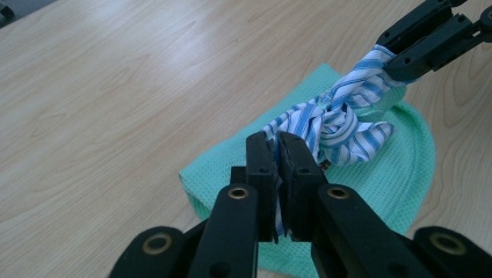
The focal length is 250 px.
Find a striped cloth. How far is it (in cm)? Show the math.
Position in the image: (344, 140)
Edges: (327, 91), (374, 155)
Size in the image = √((374 − 327)² + (155 − 91)²) = 79 px
Actual size ≈ 5.1 cm
Distance = focal length × actual size ÷ size in the image = 250 × 5.1 ÷ 79 = 16.1 cm
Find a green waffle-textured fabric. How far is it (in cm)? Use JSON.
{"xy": [390, 180], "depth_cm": 18.0}
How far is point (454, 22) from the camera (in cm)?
12.3
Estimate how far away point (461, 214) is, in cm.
16.9
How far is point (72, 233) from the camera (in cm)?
17.3
